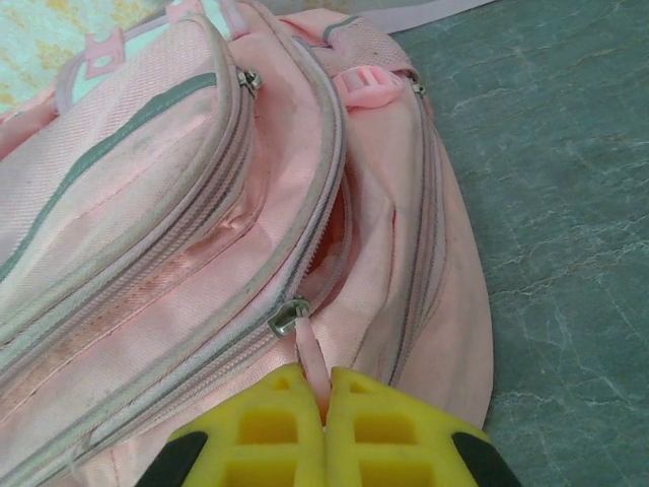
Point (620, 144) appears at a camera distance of 9 inches.
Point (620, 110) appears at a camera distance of 9 inches.
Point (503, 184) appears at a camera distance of 9 inches.
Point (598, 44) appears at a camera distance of 10 inches.
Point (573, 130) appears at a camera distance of 9 inches.
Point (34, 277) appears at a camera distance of 5 inches.
